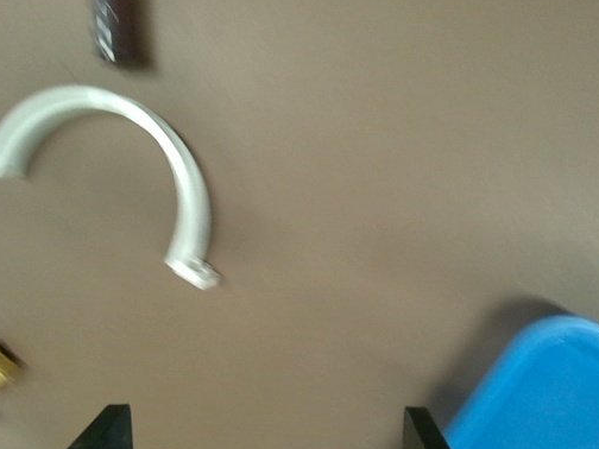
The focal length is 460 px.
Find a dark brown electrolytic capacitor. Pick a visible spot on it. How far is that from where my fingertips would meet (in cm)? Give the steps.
Where the fingertips would meet: at (267, 430), depth ≈ 16.4 cm
Dark brown electrolytic capacitor: at (117, 37), depth ≈ 29.9 cm
Forward = object depth - fingertip depth = 29.9 - 16.4 = 13.5 cm
Right of the fingertips ≈ -10.7 cm
Down from the fingertips ≈ -20.6 cm
Distance = sqrt(forward^2 + right^2 + down^2) = sqrt(13.5^2 + (-10.7)^2 + (-20.6)^2) = 26.9 cm
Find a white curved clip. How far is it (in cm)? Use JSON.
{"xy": [43, 112], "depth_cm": 32.8}
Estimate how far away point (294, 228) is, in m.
0.33
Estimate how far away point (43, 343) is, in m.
0.38
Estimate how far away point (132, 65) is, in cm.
32.5
